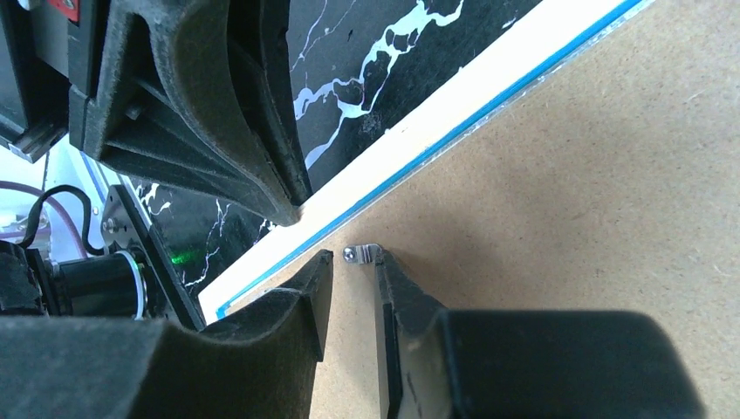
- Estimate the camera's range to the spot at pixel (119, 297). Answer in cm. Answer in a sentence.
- The spot at pixel (119, 297) has a depth from the camera of 30.1cm.
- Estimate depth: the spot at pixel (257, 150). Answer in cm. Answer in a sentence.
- From where the picture was taken, the spot at pixel (257, 150) is about 13.1cm away.
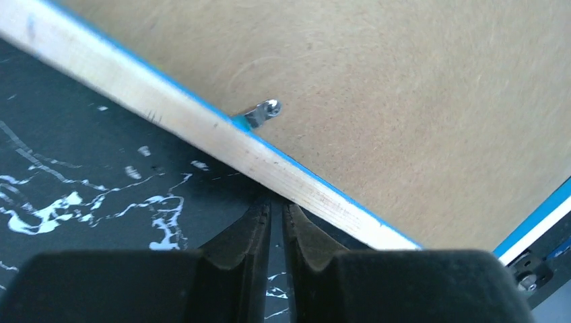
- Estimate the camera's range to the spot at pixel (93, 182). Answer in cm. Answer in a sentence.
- The spot at pixel (93, 182) has a depth from the camera of 12.3cm.
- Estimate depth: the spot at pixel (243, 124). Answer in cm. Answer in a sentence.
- From where the picture was taken, the spot at pixel (243, 124) is about 12.9cm away.
